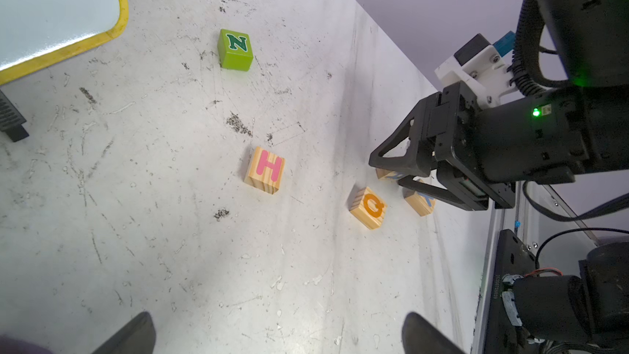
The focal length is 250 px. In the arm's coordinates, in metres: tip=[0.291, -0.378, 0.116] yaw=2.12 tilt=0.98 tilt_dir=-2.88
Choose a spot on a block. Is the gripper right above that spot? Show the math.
Block: pixel (234, 43)
Where the gripper would land: (228, 322)
Gap right in the image ≈ -0.021 m (measured parallel to the ground, though from here the point appears right of the landing spot)
Gap up in the image ≈ 0.228 m
Image right, in the arm's axes = (cos(yaw), sin(yaw)) = (cos(2.12), sin(2.12)) = (-0.522, 0.853)
Image up, in the arm's axes = (-sin(yaw), cos(yaw)) = (-0.853, -0.522)
Move = gap right * image right + gap up * image up = -0.021 * (-0.522, 0.853) + 0.228 * (-0.853, -0.522) = (-0.184, -0.137) m
Target = tip + move = (0.291, -0.378) + (-0.184, -0.137) = (0.107, -0.515) m
Length of the move = sqrt((-0.184)^2 + (-0.137)^2) = 0.229 m
Lined up (within 0.02 m)? 0.229 >= 0.02, so no
